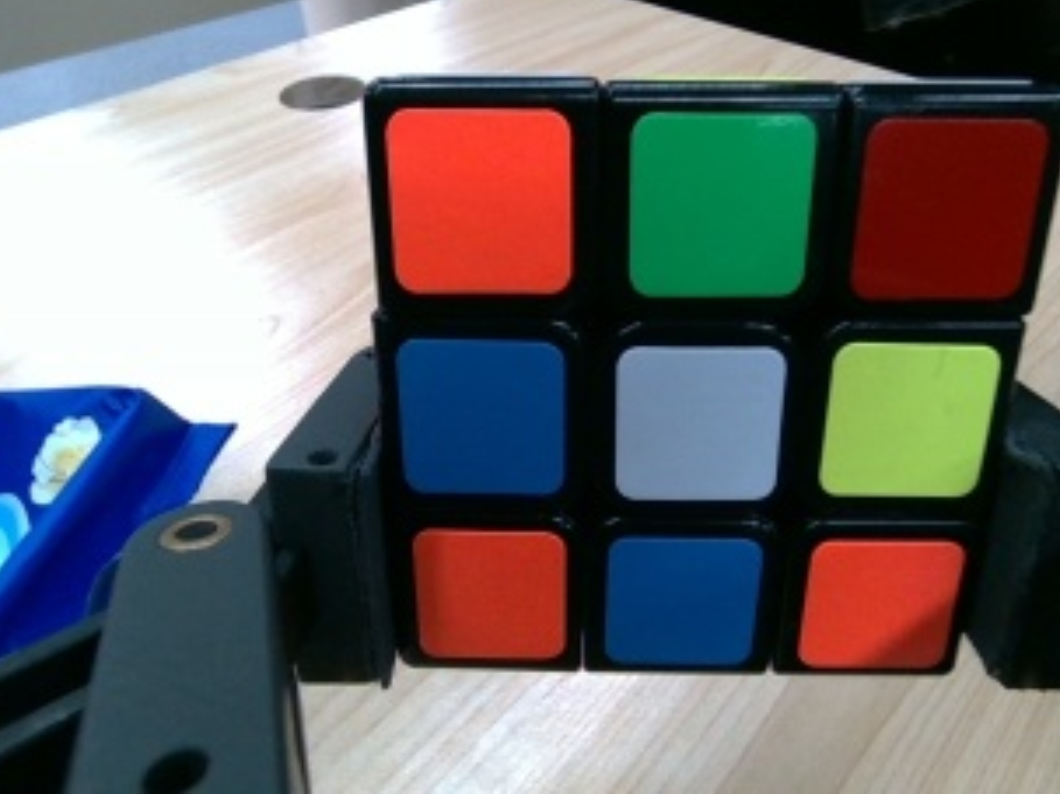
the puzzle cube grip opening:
6.1 cm
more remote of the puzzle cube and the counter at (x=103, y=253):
the counter
